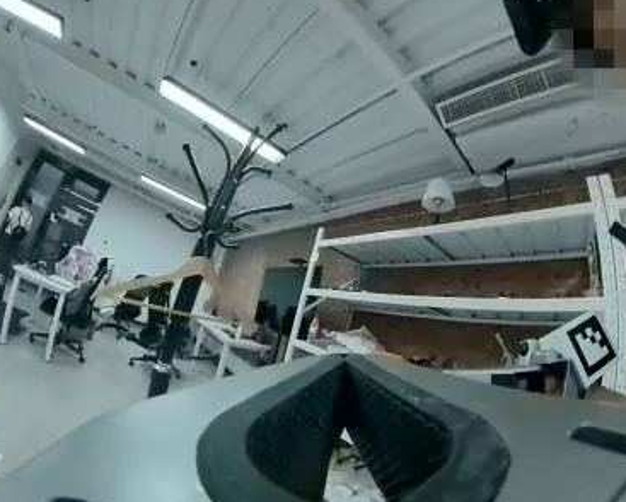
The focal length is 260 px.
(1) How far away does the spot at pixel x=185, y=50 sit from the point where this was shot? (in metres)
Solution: 1.69
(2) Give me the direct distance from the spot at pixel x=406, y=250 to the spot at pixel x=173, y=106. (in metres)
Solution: 2.71
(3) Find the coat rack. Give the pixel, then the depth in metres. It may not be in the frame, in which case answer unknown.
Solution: x=217, y=198, 0.72 metres
